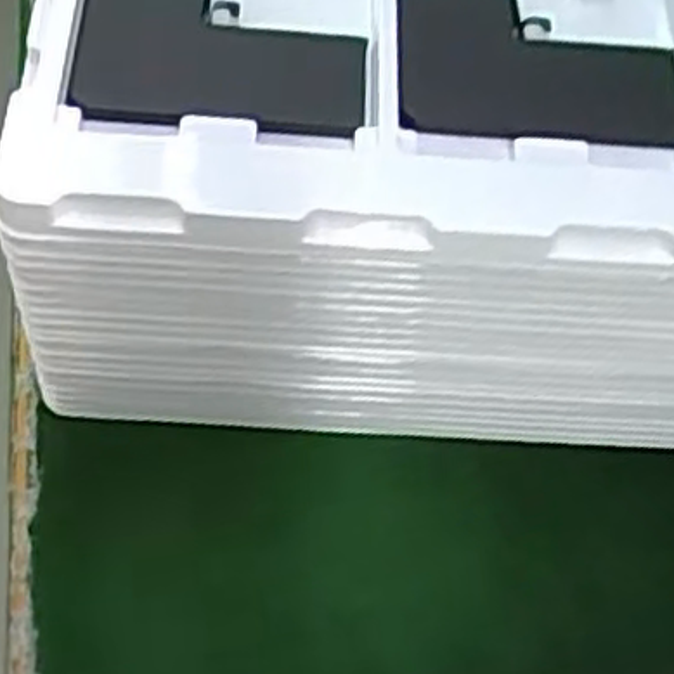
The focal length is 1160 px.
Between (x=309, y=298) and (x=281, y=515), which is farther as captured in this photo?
(x=281, y=515)

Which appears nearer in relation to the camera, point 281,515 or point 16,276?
point 16,276

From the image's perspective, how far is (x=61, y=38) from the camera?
1.192 feet

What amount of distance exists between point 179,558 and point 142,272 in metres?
0.101

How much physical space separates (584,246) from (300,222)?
8.1 cm

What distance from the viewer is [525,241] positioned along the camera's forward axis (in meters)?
0.328

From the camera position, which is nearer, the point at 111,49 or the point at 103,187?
the point at 103,187

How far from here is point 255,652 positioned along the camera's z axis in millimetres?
376

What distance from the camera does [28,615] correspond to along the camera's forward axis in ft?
1.217

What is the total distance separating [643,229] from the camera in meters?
0.330

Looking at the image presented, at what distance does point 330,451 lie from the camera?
41.0 centimetres

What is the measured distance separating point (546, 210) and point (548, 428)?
0.106 meters

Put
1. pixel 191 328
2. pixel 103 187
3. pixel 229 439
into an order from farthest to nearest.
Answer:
pixel 229 439, pixel 191 328, pixel 103 187

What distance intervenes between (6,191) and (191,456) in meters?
0.124

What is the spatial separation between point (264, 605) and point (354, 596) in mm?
30

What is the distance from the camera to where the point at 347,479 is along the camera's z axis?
0.403 metres

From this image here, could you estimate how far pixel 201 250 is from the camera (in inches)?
13.08

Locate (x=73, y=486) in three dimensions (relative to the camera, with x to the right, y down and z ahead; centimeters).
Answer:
(-9.0, 5.1, 39.4)

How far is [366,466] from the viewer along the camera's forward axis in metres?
0.407

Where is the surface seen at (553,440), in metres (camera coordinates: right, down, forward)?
(0.078, 0.037, 0.417)

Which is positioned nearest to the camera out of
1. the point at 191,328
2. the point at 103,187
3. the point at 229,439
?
the point at 103,187

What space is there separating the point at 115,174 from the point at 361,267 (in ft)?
0.244

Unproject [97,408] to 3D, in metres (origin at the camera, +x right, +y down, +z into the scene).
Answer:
(-0.083, 0.025, 0.404)
